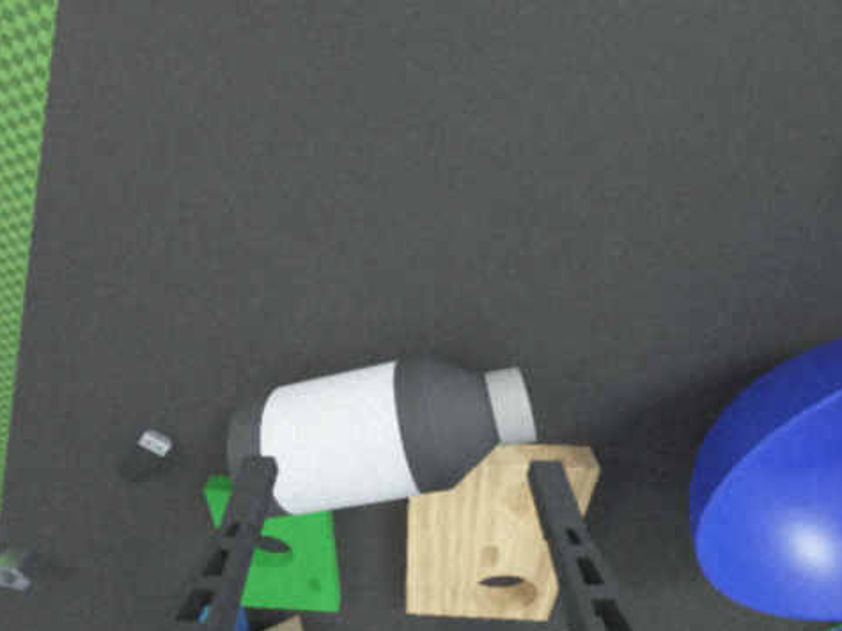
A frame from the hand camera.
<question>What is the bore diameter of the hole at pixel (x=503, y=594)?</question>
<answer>Around 4.1 cm</answer>
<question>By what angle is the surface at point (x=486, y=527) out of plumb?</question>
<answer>Around 90 degrees</answer>
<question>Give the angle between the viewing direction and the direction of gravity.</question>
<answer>Around 27 degrees</answer>
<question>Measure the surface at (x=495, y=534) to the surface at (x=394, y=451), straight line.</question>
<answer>Around 11.8 cm</answer>
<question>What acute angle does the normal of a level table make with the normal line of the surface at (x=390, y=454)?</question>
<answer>Around 22 degrees</answer>
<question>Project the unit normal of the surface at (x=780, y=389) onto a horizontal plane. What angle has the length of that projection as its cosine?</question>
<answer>Around 27 degrees</answer>
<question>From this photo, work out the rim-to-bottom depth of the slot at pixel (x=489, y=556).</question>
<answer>Around 0.5 cm</answer>
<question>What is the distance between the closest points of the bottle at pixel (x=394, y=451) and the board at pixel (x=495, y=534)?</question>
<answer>Around 0.9 cm</answer>
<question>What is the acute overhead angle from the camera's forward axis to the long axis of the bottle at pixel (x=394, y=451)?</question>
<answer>Around 77 degrees</answer>
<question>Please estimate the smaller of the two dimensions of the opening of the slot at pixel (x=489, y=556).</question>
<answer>Around 1.0 cm</answer>
